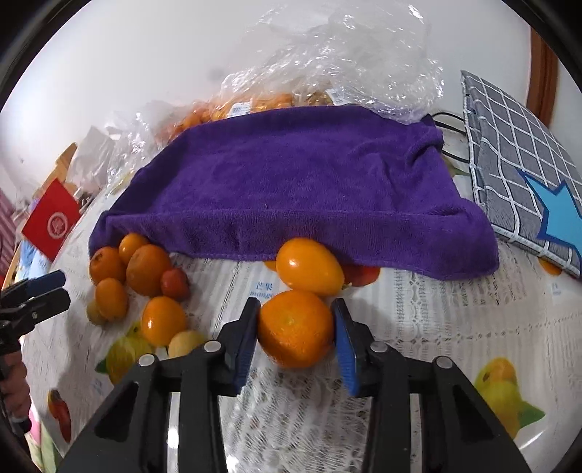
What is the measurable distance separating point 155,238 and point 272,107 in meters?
0.280

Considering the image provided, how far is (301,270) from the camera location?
121 millimetres

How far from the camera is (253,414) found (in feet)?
0.306

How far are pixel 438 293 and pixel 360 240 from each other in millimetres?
62

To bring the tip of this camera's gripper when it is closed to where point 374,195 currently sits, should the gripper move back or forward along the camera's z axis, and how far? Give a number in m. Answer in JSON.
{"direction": "forward", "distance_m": 0.040}

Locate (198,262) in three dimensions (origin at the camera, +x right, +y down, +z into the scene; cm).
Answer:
(-7.8, 1.2, 16.7)

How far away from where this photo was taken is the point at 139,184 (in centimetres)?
21.9

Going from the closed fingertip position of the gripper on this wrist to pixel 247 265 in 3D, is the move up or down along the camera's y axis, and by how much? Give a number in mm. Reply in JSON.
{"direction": "up", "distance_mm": 23}

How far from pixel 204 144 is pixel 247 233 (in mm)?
233

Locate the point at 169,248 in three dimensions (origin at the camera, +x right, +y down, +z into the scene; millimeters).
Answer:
(-109, 1, 171)

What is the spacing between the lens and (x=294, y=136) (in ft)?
0.866

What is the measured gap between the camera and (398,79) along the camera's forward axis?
0.657 ft

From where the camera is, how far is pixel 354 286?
0.134m

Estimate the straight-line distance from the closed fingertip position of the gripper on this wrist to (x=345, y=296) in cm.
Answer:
3.0

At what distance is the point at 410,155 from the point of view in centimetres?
17.7

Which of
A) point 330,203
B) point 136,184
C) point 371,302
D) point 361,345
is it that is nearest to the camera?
point 361,345

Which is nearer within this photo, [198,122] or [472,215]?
[472,215]

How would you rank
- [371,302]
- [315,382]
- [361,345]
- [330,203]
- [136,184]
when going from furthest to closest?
[136,184] → [330,203] → [371,302] → [315,382] → [361,345]

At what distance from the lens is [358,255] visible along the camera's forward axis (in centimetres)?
13.6

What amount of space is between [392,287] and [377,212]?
1.89 inches

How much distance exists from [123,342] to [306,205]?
189 mm

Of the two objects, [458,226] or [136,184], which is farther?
[136,184]

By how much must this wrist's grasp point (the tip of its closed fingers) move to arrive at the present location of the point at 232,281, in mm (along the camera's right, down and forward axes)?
(-45, -13, 23)

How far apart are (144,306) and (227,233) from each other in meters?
0.097

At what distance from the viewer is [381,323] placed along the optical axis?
0.116 meters

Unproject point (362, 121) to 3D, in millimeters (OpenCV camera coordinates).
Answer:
(83, -157, 238)

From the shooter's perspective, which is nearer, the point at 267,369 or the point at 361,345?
the point at 361,345
